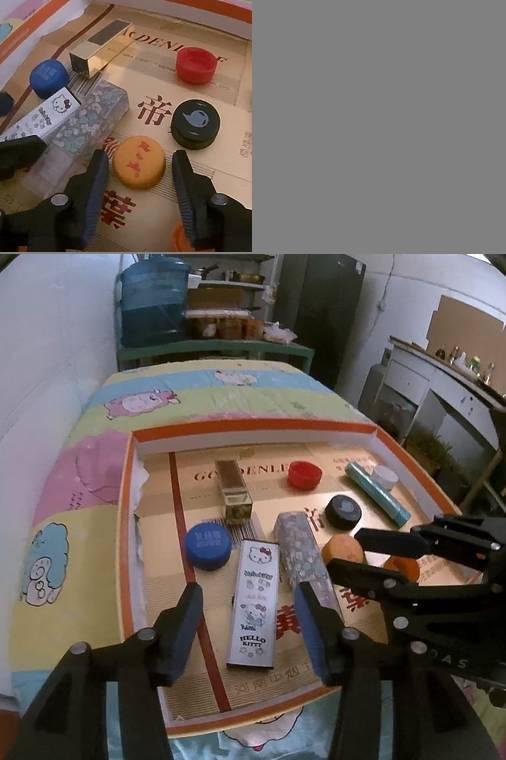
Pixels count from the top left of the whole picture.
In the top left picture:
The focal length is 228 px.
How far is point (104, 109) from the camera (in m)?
0.131
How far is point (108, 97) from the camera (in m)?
0.134
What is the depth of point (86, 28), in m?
0.212
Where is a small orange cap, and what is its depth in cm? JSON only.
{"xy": [182, 250], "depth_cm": 9.4}
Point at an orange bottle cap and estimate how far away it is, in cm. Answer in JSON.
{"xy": [139, 165], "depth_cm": 11.8}
